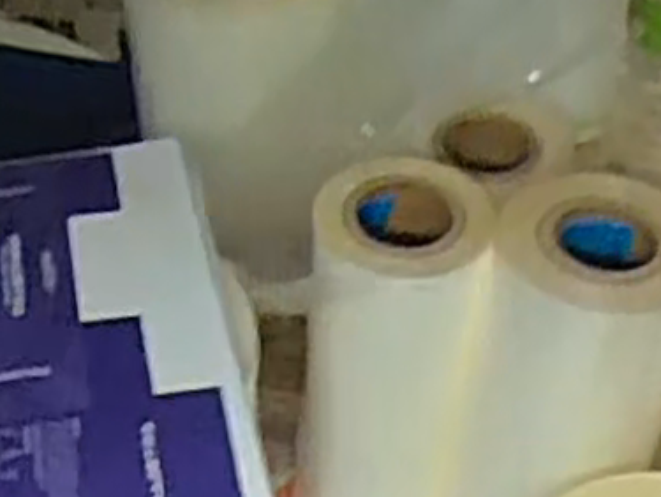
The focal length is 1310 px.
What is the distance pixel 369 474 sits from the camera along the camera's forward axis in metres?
1.247

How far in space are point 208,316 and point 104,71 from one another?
1.328 m

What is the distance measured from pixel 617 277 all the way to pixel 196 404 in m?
0.316

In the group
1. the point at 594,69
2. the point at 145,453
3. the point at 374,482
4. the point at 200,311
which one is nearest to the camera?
the point at 145,453

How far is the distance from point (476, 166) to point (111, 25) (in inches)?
44.37

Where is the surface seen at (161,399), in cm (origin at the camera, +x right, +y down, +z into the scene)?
(-11.9, 10.6, 91.9)

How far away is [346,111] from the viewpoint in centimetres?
123.1

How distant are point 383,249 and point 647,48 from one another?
0.788 ft

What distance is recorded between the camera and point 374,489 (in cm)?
125.1

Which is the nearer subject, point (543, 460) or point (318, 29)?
point (543, 460)

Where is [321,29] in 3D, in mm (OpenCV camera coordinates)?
(-9, -213, 1283)

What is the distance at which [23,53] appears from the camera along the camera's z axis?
7.273ft

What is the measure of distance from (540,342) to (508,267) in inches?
2.49

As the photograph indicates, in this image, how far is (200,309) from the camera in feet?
3.216

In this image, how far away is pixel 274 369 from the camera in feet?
4.719

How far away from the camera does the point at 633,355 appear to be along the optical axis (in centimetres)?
97.6

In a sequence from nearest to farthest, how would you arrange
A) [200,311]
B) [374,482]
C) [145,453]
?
[145,453] → [200,311] → [374,482]

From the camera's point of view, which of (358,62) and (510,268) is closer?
(510,268)

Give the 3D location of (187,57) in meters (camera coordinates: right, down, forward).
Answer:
(-0.148, -0.199, 1.362)

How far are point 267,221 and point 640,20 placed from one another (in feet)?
1.605

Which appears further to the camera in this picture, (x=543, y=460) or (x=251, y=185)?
(x=251, y=185)

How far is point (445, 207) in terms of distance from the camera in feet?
3.514

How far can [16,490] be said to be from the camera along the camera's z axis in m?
0.858
